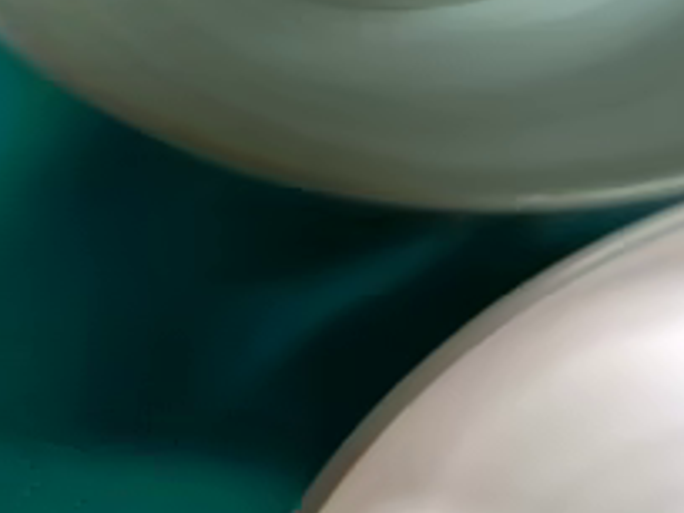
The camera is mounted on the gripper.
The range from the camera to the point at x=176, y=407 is 132 millimetres.
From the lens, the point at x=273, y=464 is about 133 millimetres away.
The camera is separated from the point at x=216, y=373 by 132 millimetres.
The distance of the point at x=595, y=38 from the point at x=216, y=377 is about 59 millimetres.
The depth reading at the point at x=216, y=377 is 132 millimetres.
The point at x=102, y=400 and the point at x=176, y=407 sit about 9 millimetres from each other.
